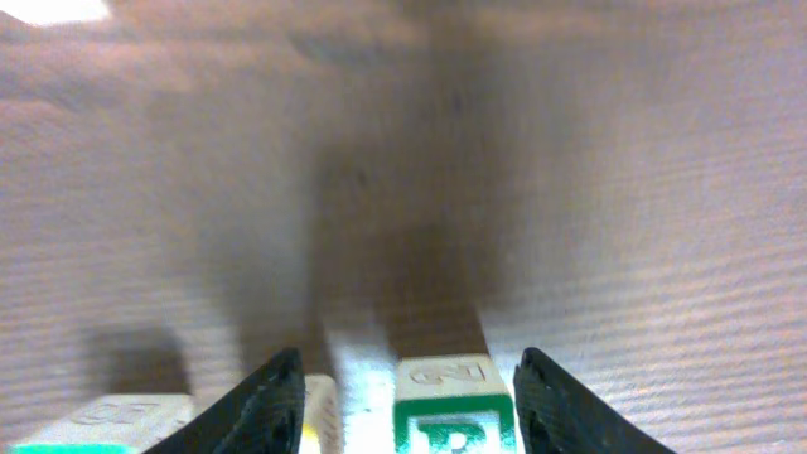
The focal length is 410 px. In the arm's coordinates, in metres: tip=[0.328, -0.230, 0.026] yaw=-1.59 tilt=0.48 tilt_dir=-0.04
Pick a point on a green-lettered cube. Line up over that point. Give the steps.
Green-lettered cube: at (455, 418)
Where the gripper would land: (402, 335)
Offset right in the picture ~ 0.013 m
Offset up in the picture ~ -0.013 m
Picture right, in the arm's axes = (cos(yaw), sin(yaw)) = (cos(-1.59), sin(-1.59)) = (-0.019, -1.000)
Picture up, in the arm's axes = (-sin(yaw), cos(yaw)) = (1.000, -0.019)
Move = offset right * picture right + offset up * picture up = 0.013 * (-0.019, -1.000) + (-0.013) * (1.000, -0.019) = (-0.013, -0.013) m
Target = tip + move = (0.328, -0.230) + (-0.013, -0.013) = (0.315, -0.243) m
Length of the move = sqrt((-0.013)**2 + (-0.013)**2) = 0.018 m
Lined up before moving (within 0.02 m)? 0.018 < 0.02, so yes
